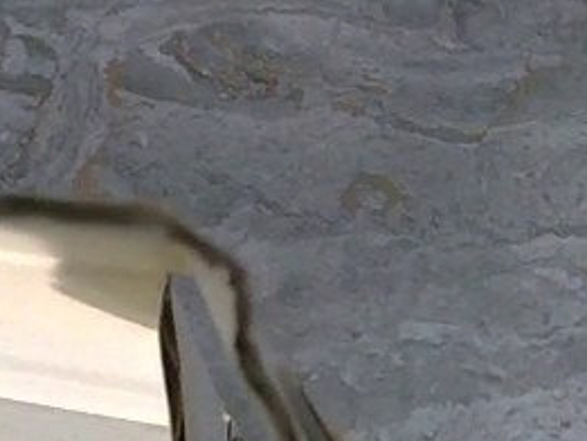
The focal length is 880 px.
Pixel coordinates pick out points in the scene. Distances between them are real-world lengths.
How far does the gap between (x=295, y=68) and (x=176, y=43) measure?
0.110 ft

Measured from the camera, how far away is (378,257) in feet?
0.745

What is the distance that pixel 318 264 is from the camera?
226 millimetres

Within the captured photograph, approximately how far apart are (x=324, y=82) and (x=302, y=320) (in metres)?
0.064

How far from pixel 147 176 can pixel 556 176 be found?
105 mm

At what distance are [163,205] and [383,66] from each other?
0.070 metres

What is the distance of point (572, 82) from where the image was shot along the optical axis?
0.785 feet

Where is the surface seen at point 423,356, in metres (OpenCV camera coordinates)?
(0.031, 0.033, 0.222)

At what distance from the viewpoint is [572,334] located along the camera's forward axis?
224 mm

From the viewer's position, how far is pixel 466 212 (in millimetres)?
230

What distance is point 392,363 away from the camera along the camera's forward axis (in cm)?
22.1

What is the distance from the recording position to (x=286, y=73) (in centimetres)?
23.8

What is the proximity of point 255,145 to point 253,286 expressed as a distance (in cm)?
3.8

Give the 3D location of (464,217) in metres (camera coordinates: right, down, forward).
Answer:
(0.043, -0.001, 0.230)

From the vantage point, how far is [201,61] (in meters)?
0.238

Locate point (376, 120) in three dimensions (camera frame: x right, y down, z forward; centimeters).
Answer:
(2.1, -2.7, 23.5)

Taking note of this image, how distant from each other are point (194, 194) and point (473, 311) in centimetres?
7.6

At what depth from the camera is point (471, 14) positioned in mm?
243
